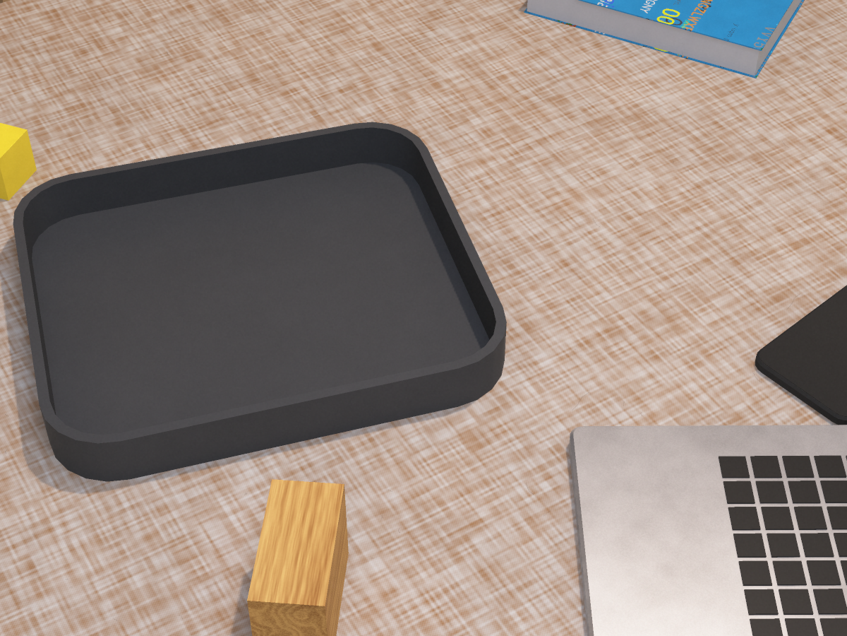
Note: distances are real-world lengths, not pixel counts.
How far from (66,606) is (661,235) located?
1.571 ft

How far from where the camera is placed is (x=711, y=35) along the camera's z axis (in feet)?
3.826

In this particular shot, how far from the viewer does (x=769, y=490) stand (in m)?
0.859

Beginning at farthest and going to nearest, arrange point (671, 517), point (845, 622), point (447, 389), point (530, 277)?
1. point (530, 277)
2. point (447, 389)
3. point (671, 517)
4. point (845, 622)

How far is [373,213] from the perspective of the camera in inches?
41.35

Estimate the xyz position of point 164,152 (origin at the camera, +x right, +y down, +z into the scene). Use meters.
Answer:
(-0.194, -0.124, 1.105)

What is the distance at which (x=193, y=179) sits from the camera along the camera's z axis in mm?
1057

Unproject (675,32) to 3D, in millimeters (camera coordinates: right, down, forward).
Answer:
(202, -229, 1181)

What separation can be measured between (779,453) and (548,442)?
13.8 cm

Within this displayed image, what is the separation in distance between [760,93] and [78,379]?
0.574m

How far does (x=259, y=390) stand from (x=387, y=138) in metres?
0.241

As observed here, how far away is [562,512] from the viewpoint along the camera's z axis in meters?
0.864

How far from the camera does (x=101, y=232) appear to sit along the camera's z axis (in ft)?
3.401

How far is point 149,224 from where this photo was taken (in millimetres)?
1042

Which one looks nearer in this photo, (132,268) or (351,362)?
(351,362)

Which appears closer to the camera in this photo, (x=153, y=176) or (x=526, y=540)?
(x=526, y=540)

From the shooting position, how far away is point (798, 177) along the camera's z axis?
3.556 feet

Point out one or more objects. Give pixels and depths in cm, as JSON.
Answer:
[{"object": "tray", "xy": [250, 299], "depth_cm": 98.8}]
